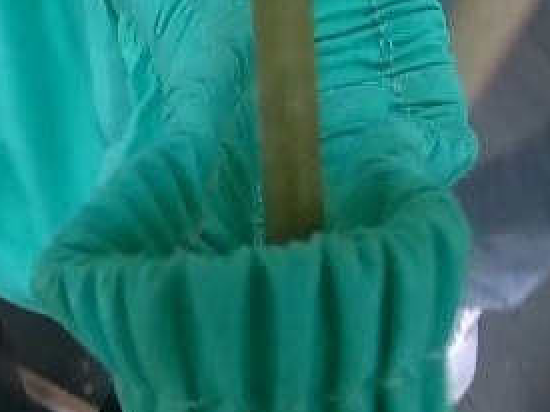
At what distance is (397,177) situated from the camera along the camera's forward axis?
0.070 metres

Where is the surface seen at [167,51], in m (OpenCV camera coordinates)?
(-0.014, -0.020, 0.103)

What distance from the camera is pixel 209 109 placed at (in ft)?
0.256

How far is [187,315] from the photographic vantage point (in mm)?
58

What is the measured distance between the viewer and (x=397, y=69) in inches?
3.89

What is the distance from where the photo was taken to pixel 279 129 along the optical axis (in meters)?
0.065

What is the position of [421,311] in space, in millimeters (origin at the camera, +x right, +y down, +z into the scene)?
(11, 8, 63)

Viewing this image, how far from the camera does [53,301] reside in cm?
6.1

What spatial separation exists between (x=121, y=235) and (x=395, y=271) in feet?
0.073

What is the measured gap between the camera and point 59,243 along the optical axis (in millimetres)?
64

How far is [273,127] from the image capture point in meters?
0.065

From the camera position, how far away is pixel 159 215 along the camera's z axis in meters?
0.068

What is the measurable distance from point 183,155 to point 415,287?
24 mm

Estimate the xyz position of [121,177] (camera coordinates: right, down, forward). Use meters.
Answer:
(-0.014, -0.003, 0.069)

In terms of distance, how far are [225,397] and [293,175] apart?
0.019m
